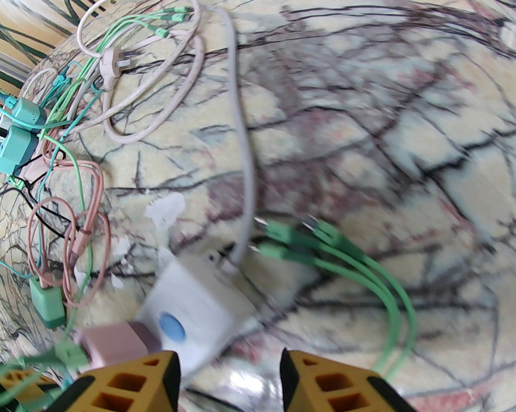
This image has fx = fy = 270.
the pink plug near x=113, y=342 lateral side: left
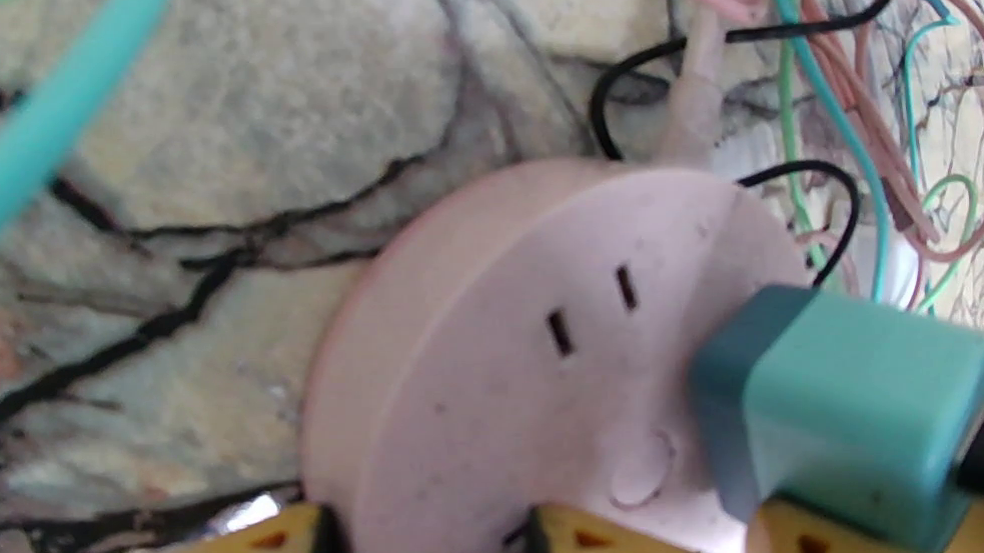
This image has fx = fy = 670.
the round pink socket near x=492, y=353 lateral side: right
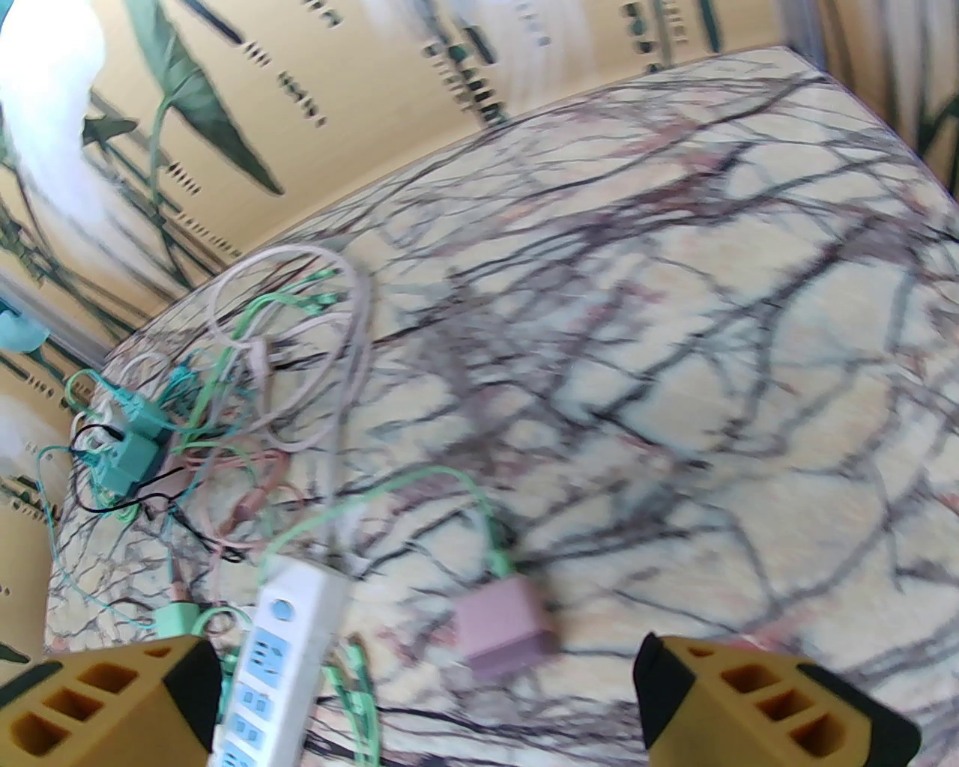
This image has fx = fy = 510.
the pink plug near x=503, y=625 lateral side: right
